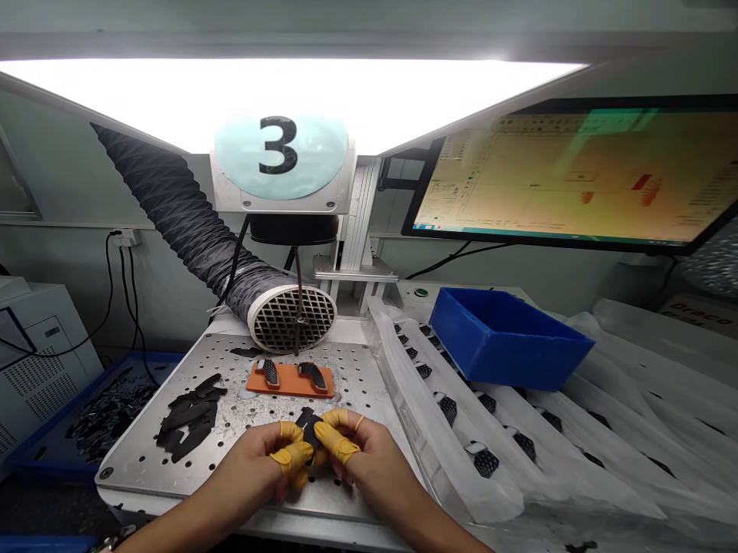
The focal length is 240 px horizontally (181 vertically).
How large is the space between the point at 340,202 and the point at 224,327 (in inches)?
17.56

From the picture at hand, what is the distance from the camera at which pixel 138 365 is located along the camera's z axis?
2.850 ft

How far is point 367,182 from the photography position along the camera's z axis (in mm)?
465

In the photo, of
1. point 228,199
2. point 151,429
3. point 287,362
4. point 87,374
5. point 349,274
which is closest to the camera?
point 228,199

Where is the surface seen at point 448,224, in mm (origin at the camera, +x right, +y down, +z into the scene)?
(135, -127, 515)

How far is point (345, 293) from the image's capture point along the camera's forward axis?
0.716 meters

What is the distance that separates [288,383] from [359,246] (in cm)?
36.3

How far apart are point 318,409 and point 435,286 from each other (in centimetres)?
51.8

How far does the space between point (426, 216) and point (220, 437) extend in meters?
0.538

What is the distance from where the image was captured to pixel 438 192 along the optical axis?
47.9cm

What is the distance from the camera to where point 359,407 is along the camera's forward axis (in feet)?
1.128

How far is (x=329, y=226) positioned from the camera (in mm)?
223

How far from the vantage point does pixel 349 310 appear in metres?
0.616

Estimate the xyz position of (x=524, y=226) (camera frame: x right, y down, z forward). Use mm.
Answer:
(253, -117, 536)

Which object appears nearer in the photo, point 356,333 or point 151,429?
point 151,429

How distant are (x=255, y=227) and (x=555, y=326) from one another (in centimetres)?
41.5

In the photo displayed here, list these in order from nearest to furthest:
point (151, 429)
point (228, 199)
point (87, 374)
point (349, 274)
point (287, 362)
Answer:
1. point (228, 199)
2. point (151, 429)
3. point (287, 362)
4. point (349, 274)
5. point (87, 374)

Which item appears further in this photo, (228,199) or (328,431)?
(328,431)

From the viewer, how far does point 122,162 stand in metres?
0.352

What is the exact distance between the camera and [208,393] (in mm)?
280

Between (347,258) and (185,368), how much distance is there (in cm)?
41.0

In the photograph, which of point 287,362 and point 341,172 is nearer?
point 341,172

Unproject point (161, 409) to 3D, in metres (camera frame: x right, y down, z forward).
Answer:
(-0.257, 0.229, 0.244)
